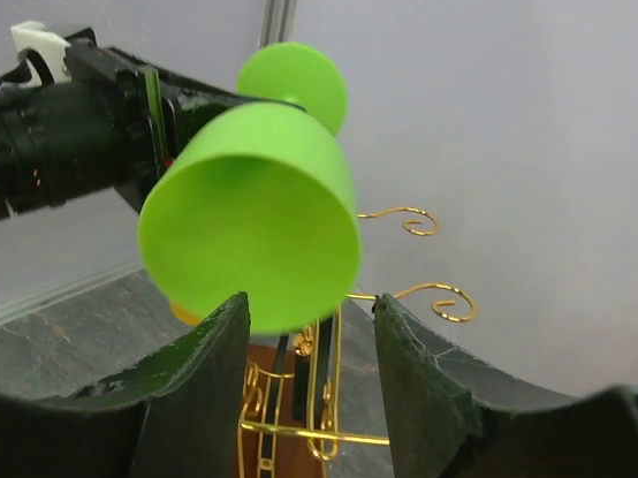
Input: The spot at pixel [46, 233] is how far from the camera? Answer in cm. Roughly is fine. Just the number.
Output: 62
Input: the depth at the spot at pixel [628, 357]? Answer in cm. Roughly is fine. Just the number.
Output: 45
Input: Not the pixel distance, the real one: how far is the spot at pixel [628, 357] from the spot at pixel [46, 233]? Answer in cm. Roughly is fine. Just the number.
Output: 73
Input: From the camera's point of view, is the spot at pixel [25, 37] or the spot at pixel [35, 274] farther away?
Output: spot at pixel [35, 274]
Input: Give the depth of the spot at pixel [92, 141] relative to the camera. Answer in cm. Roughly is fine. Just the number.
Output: 21
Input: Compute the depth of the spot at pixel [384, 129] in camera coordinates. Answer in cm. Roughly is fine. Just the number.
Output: 60
